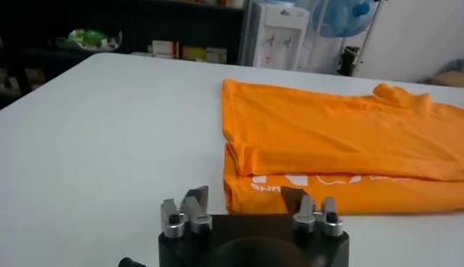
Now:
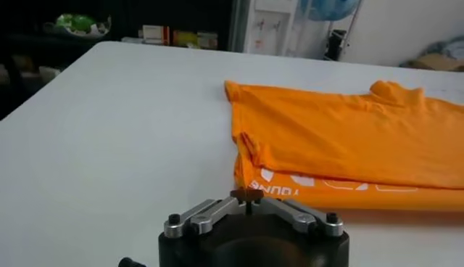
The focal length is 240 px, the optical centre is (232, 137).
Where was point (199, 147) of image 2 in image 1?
[187, 176]
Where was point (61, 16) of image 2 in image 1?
[74, 31]
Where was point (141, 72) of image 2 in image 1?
[134, 84]
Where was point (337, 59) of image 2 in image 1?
[349, 75]
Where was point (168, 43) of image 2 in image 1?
[177, 57]
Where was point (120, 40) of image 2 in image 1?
[128, 53]
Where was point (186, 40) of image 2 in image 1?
[195, 56]
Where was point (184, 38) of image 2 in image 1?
[193, 53]
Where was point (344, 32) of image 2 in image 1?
[357, 48]
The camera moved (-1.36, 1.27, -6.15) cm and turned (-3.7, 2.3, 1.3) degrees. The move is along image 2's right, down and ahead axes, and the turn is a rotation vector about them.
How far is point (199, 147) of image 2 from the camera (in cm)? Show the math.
Match in image 1: (187, 176)
Lens distortion: small
Corrected for the turn = (187, 176) rotated by (3.7, -2.3, -1.3) degrees = (178, 162)
Parallax in x = 178 - 199 = -21 px
Pixels from centre = 178 - 232 = -54 px
Depth = (focal length * move right - pixels from centre * move ahead) / parallax = (240 * (-1.36) - (-54) * (-6.15)) / (-21) = (-326.4 - 332.1) / (-21) = -658.5 / (-21) = 31.4 cm
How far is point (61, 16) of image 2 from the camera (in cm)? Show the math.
Match in image 1: (74, 31)
Lens distortion: small
Corrected for the turn = (74, 31) rotated by (3.7, -2.3, -1.3) degrees = (52, 13)
Parallax in x = 52 - 61 = -9 px, too small to triangulate
Estimated depth ~ 142.9 cm
